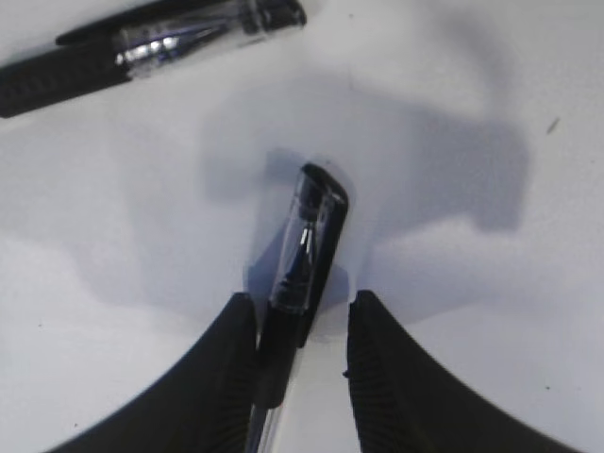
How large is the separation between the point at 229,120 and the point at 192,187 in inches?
0.76

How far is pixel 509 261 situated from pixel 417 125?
0.04 meters

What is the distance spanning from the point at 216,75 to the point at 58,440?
0.12m

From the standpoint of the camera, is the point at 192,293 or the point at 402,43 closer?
the point at 402,43

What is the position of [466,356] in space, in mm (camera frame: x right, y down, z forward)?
(46, 41, 131)

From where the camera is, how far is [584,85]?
103mm

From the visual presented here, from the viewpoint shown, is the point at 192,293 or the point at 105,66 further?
the point at 192,293

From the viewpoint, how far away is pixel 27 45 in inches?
3.97

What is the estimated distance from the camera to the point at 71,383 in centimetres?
13.7

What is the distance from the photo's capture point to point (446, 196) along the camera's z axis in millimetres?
113

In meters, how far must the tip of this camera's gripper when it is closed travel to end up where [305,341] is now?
0.01

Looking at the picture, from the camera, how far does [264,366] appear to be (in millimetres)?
124

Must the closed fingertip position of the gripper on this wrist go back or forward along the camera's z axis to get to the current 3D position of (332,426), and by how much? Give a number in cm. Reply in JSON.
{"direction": "forward", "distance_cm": 2.0}

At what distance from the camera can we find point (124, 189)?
0.11 metres

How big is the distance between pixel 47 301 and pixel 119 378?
1.20 inches

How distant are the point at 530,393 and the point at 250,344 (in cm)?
8.7

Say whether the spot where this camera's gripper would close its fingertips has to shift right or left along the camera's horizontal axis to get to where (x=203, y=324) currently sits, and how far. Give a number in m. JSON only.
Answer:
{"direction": "left", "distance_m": 0.027}

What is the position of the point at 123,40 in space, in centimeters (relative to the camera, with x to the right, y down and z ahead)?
(-3.7, -3.4, 9.5)

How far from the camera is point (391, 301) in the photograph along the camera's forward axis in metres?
0.12

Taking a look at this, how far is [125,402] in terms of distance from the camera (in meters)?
0.14

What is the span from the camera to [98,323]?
0.13 m

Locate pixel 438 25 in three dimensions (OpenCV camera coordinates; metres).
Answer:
(0.028, -0.039, 0.099)

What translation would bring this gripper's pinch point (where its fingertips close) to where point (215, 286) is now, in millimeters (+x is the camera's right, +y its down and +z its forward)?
(-22, -5, 2)

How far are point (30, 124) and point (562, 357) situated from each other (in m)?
0.15
